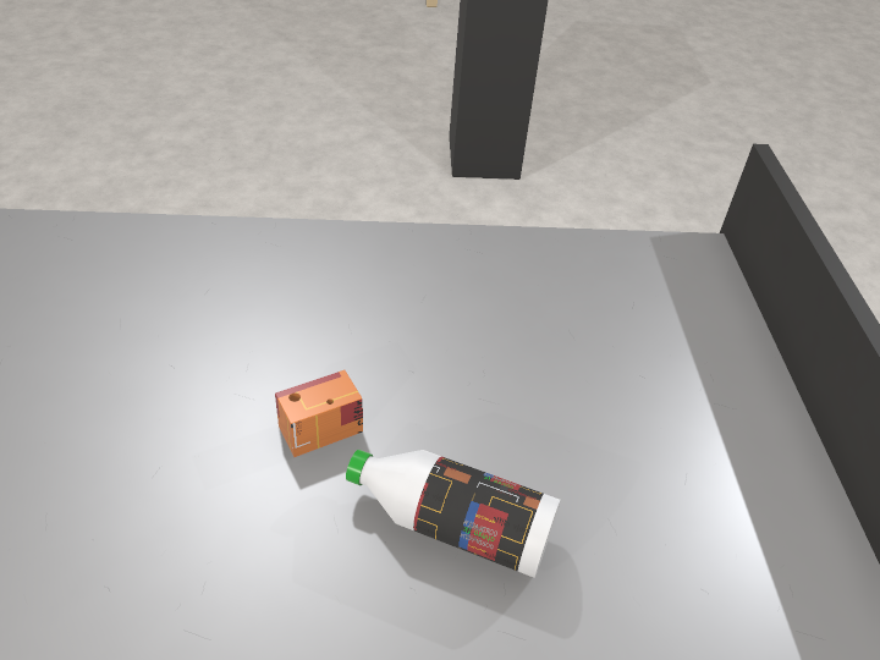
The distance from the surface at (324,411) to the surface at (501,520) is 20.0 cm.
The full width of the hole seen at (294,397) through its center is 1.1 cm.
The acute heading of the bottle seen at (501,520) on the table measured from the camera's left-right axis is 22 deg.
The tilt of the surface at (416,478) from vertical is 70 deg.
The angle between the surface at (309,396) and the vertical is 90 deg.
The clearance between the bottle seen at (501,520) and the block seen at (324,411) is 4.7 cm.
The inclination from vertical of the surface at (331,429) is 0 deg.
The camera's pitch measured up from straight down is 46 deg.
